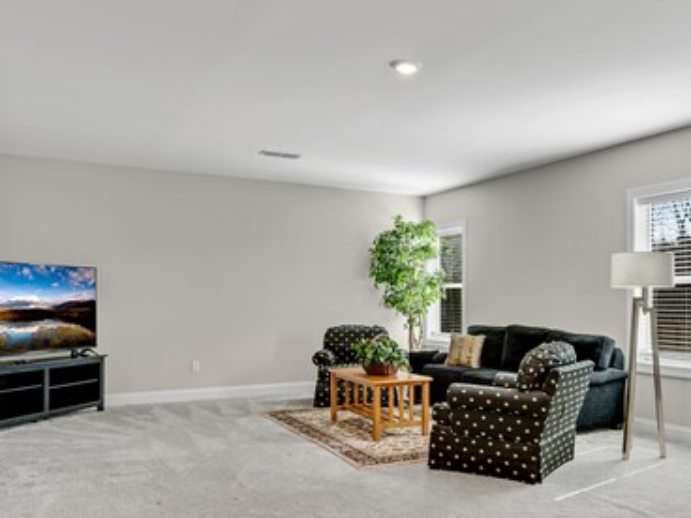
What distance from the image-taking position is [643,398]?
5.75 metres

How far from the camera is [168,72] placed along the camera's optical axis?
14.7 feet

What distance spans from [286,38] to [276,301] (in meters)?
4.82

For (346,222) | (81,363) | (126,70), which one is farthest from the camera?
(346,222)

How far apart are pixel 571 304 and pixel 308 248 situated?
132 inches

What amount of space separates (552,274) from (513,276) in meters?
0.65

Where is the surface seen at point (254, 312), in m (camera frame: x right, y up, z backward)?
(-1.04, -0.63, -8.20)

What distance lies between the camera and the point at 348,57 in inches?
161

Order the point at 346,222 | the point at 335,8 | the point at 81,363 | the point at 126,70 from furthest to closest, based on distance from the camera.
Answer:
1. the point at 346,222
2. the point at 81,363
3. the point at 126,70
4. the point at 335,8

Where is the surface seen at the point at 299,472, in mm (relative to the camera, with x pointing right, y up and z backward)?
(-293, -1414, -4605)

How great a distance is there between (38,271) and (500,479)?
4792mm

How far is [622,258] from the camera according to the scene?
474cm

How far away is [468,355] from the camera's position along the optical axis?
273 inches

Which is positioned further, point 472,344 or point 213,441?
point 472,344

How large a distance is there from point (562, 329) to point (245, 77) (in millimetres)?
3925

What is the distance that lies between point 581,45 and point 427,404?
3.10 m

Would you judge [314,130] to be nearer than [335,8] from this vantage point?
No

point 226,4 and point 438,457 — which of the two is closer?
point 226,4

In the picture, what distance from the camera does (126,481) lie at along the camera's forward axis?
450 centimetres

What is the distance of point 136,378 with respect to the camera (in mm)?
7597

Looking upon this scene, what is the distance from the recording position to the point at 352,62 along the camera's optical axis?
165 inches

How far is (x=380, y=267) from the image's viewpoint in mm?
8280

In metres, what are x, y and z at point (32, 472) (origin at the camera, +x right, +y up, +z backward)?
(-2.04, -1.41, -4.79)
